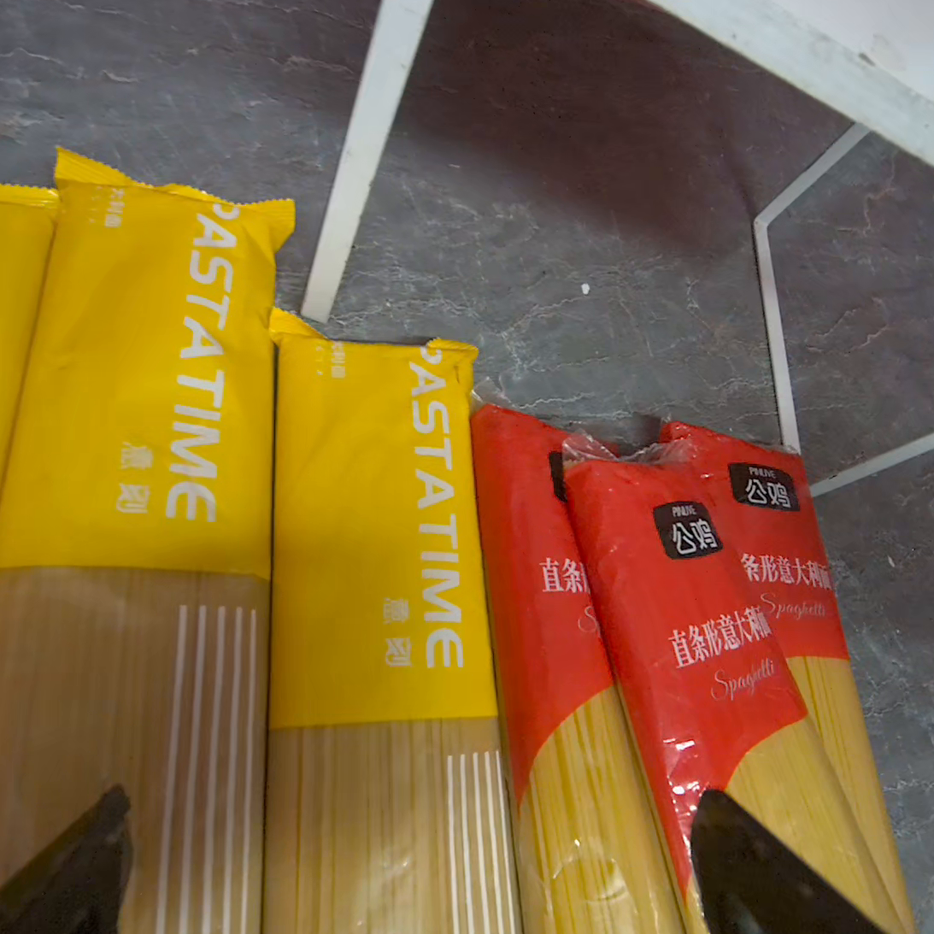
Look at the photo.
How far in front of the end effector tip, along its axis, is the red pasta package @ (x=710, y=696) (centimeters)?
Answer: 8.9 cm.
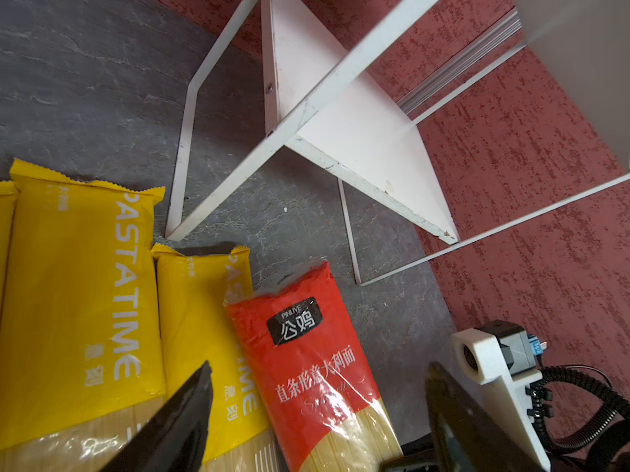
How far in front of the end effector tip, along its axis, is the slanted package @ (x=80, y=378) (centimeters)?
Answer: 4.2 cm.
